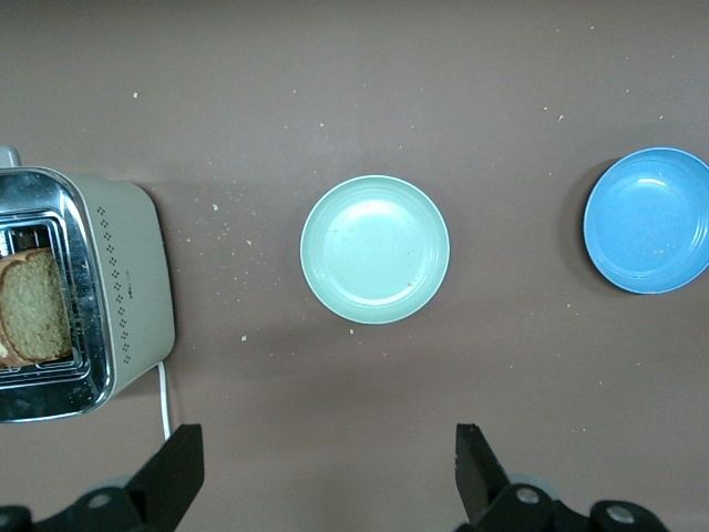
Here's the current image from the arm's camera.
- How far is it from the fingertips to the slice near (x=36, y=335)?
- 39.0 cm
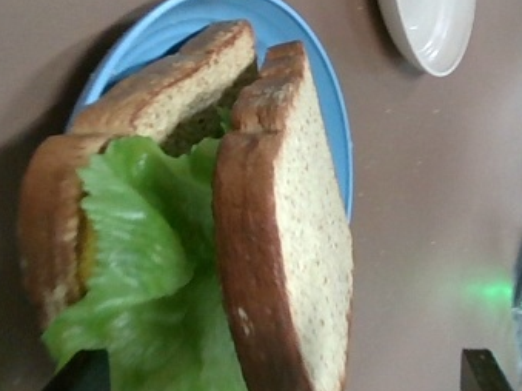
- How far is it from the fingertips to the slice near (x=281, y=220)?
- 3.9 cm
